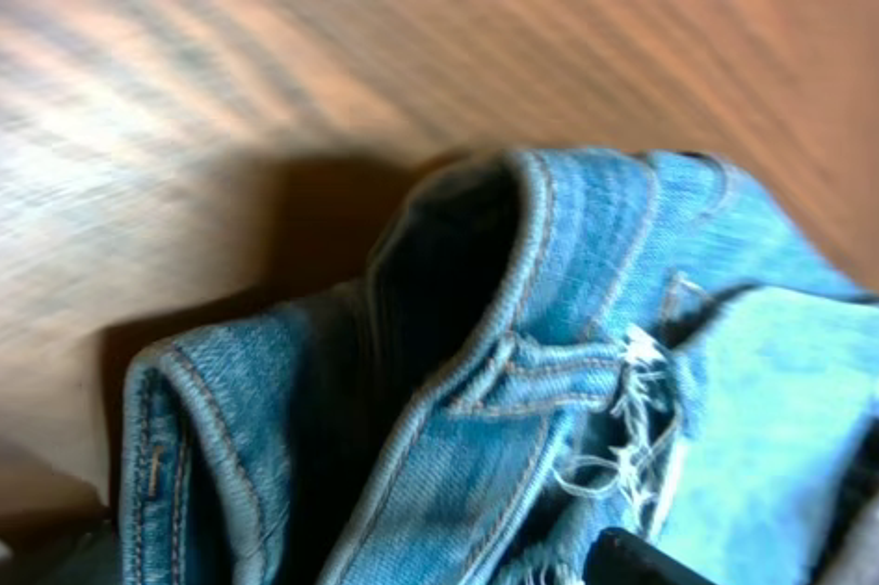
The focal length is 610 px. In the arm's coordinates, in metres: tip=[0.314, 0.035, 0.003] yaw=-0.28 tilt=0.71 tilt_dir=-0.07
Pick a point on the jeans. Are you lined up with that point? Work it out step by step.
Jeans: at (599, 359)
Going straight down, the gripper lands at: (345, 549)
Gap right in the image ≈ 0.059 m
Gap up in the image ≈ 0.021 m
Image right, in the arm's axes = (cos(yaw), sin(yaw)) = (cos(-0.28), sin(-0.28)) = (0.961, -0.276)
Image up, in the arm's axes = (-sin(yaw), cos(yaw)) = (0.276, 0.961)
Move = gap right × image right + gap up × image up = 0.059 × (0.961, -0.276) + 0.021 × (0.276, 0.961) = (0.062, 0.004) m
Goal = tip + move = (0.314, 0.035) + (0.062, 0.004) = (0.376, 0.039) m
Length of the move = √(0.062² + 0.004²) = 0.062 m
Lined up (within 0.02 m)? 0.062 ≥ 0.02, so no
